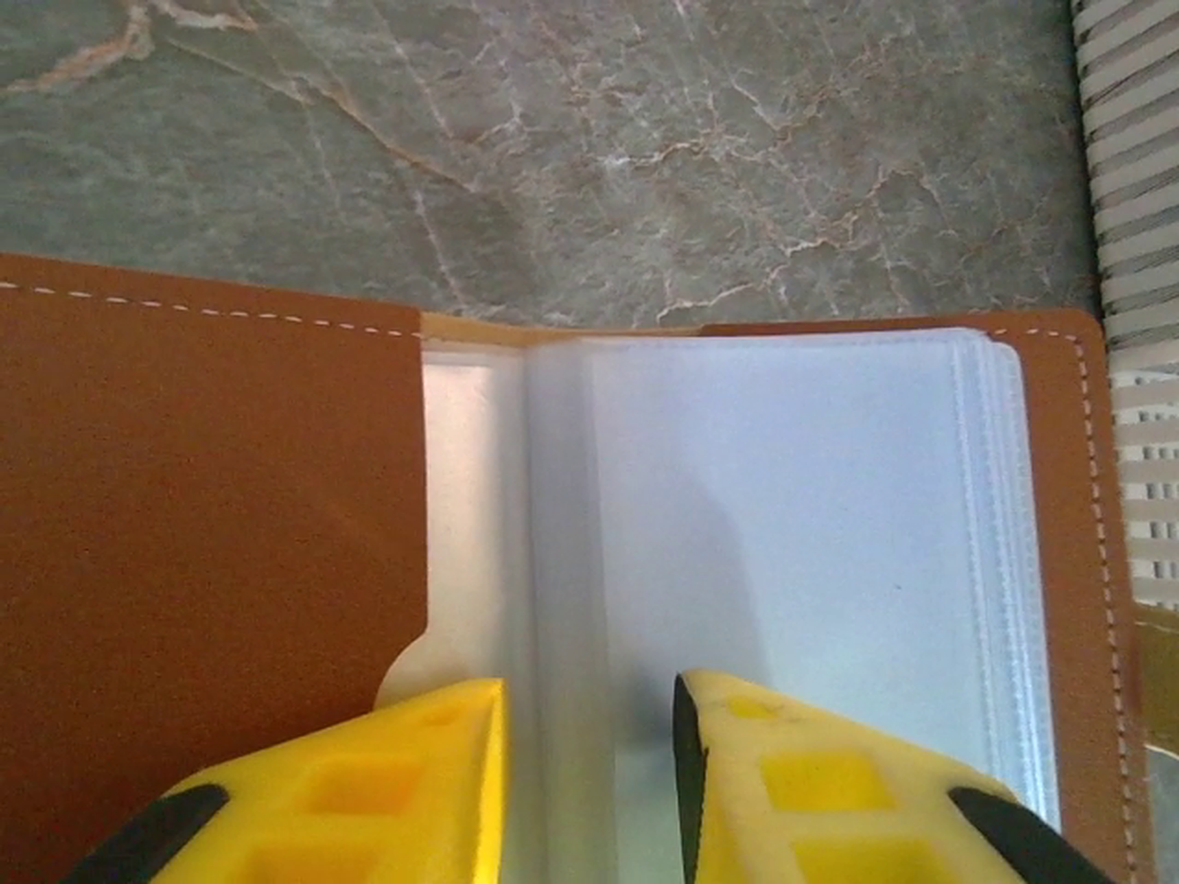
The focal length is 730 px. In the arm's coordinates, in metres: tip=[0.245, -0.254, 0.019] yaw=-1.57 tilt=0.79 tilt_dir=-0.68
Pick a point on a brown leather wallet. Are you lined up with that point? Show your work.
Brown leather wallet: at (214, 441)
Spot straight below the gripper: (589, 711)
Gap right in the image ≈ -0.045 m
Gap up in the image ≈ 0.033 m
Image right, in the arm's axes = (cos(yaw), sin(yaw)) = (cos(-1.57), sin(-1.57)) = (0.001, -1.000)
Image up, in the arm's axes = (-sin(yaw), cos(yaw)) = (1.000, 0.001)
Move = gap right × image right + gap up × image up = -0.045 × (0.001, -1.000) + 0.033 × (1.000, 0.001) = (0.033, 0.045) m
New position = tip + move = (0.245, -0.254) + (0.033, 0.045) = (0.278, -0.209) m
Length of the move = √(0.033² + 0.045²) = 0.056 m
Lined up (within 0.02 m)? 0.056 ≥ 0.02, so no
